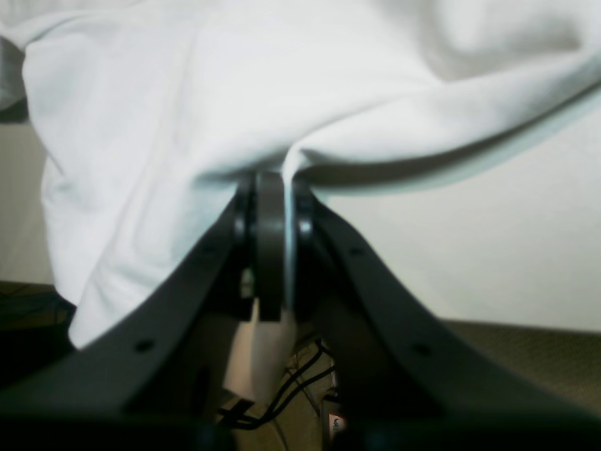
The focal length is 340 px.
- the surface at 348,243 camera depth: 8.5 cm
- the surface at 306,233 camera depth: 9.2 cm
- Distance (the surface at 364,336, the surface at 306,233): 3.3 cm
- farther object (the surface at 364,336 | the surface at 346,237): the surface at 346,237
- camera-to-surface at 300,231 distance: 9.3 cm
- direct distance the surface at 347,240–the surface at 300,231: 1.3 cm
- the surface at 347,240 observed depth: 8.7 cm
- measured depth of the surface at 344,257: 8.1 cm
